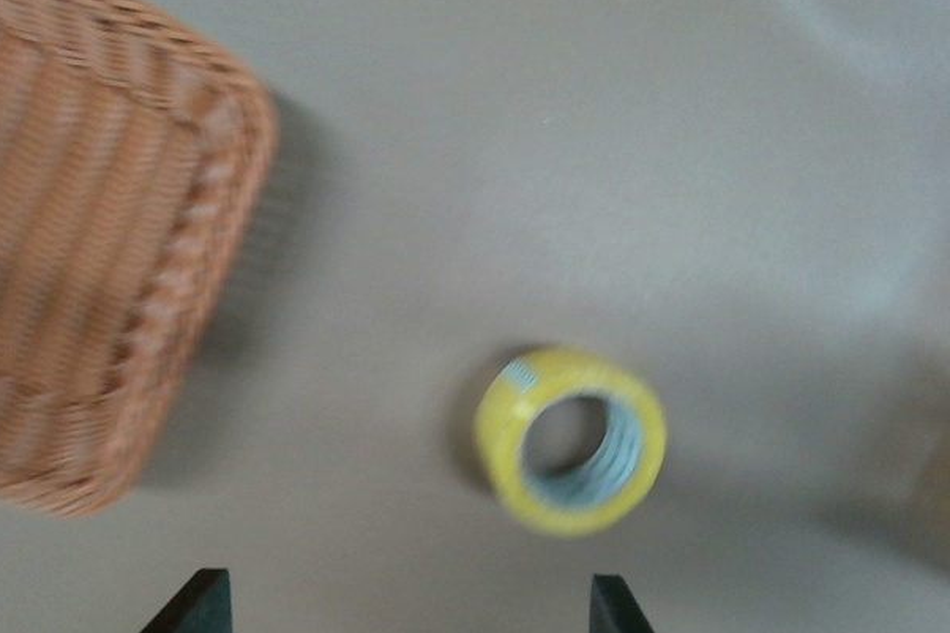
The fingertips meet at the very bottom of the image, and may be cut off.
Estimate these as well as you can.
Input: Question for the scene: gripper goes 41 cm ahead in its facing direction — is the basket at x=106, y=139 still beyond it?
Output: No.
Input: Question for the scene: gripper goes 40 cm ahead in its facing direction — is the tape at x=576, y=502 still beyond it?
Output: No.
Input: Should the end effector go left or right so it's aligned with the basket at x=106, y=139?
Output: left
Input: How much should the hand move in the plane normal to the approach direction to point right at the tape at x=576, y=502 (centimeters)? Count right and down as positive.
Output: [8.9, 3.6]
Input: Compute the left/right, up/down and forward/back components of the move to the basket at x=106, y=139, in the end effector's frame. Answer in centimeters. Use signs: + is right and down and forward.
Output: [-17.2, -17.3, 17.3]
